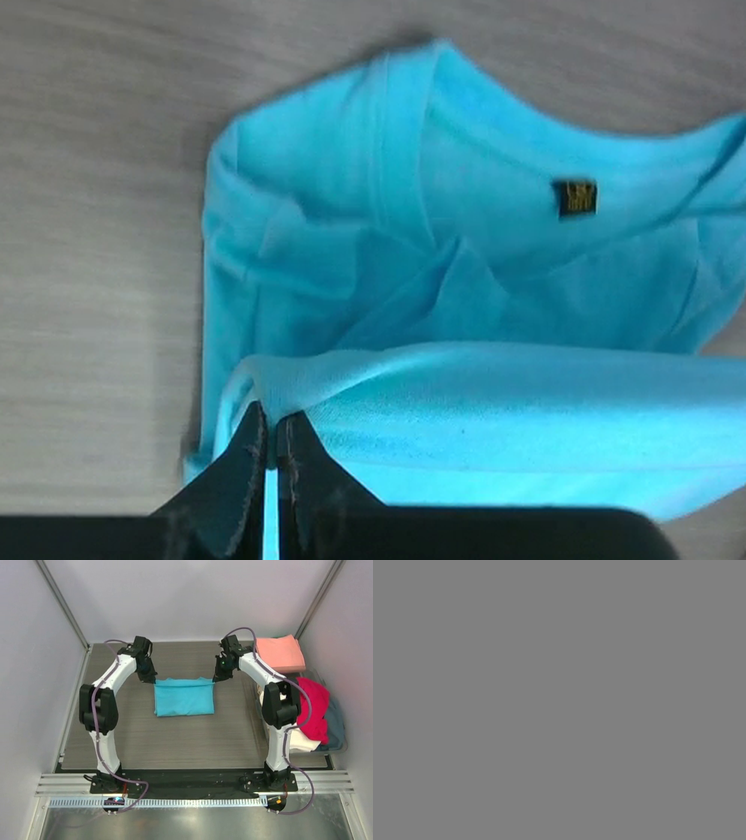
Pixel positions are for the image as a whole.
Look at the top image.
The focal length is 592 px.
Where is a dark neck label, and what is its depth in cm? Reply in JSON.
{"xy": [576, 199], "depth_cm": 25.2}
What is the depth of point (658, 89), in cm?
24.3
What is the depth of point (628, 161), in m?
0.253
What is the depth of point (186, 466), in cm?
27.6
